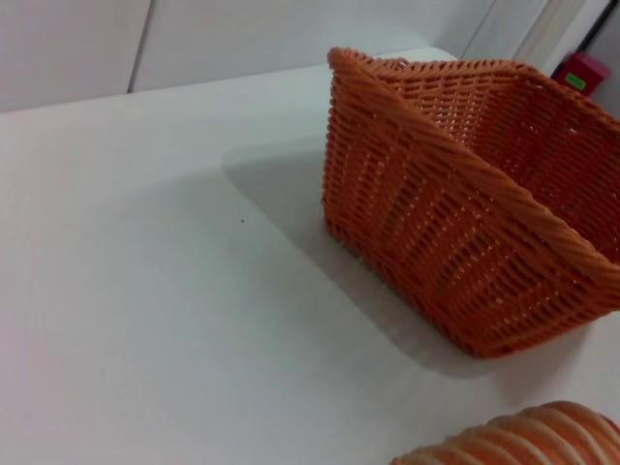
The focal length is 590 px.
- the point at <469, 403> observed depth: 28.9 cm
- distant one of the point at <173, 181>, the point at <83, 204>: The point at <173, 181>
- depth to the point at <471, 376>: 30.6 cm
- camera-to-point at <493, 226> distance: 26.5 cm
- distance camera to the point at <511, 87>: 48.6 cm
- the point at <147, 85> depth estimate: 40.4 cm
